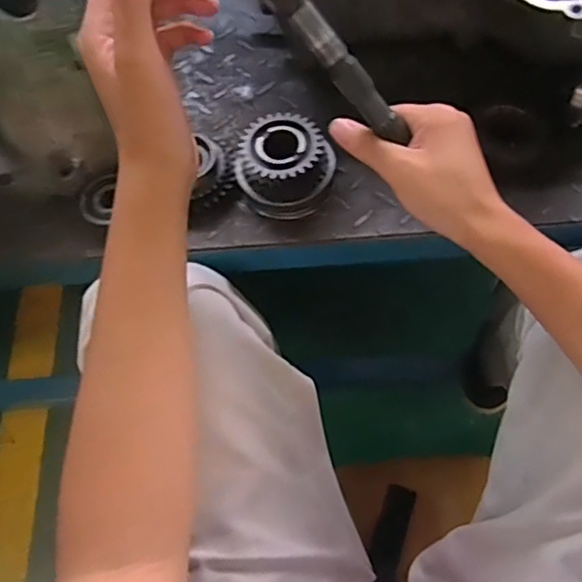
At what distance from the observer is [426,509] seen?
2.048ft

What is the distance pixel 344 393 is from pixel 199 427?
2.177 feet

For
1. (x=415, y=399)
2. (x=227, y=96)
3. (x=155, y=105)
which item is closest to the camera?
(x=155, y=105)

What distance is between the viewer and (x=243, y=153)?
0.474 metres

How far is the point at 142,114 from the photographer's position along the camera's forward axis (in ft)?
1.088

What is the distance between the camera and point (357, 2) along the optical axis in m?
0.488

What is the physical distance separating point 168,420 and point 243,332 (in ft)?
0.294

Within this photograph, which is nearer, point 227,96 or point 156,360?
point 156,360

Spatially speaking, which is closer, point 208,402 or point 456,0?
point 208,402

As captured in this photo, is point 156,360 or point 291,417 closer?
point 156,360

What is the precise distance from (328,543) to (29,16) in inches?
18.32

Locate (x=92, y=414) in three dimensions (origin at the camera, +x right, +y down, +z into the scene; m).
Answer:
(-0.108, 0.070, 0.351)

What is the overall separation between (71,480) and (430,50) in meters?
0.472

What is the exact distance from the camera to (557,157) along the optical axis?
483mm

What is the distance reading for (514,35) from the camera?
481 mm

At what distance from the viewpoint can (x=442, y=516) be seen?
62.4cm

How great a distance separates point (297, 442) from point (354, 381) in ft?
1.880

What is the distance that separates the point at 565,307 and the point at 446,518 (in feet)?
1.238

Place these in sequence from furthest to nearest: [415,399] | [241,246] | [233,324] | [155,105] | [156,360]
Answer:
[415,399]
[241,246]
[233,324]
[156,360]
[155,105]

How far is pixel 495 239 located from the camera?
1.141 ft

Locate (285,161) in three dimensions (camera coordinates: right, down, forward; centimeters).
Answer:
(-0.1, -10.2, 46.3)

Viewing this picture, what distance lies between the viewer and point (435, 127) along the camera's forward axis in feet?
1.206

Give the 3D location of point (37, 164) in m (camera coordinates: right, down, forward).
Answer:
(-0.193, -0.099, 0.498)
